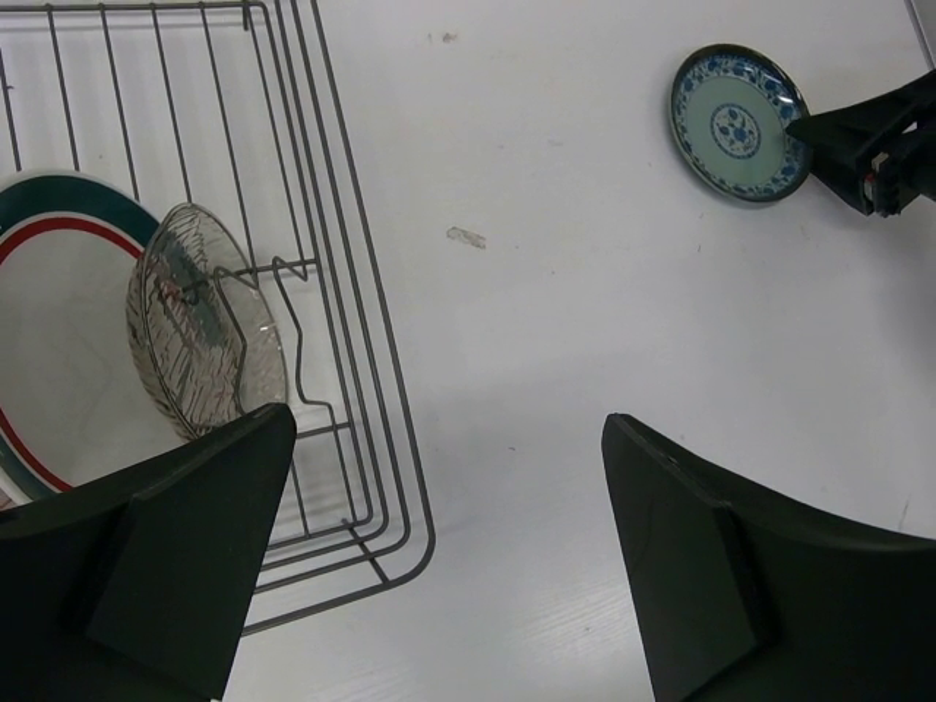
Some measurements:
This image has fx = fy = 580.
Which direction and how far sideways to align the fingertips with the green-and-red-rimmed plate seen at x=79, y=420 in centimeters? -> left by 16.6
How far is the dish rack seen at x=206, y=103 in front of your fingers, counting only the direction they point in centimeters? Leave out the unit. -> 30.4
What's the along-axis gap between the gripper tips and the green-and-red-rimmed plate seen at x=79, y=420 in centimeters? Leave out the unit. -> 5.4
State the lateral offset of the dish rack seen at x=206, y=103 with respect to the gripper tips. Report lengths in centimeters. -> left by 17.8
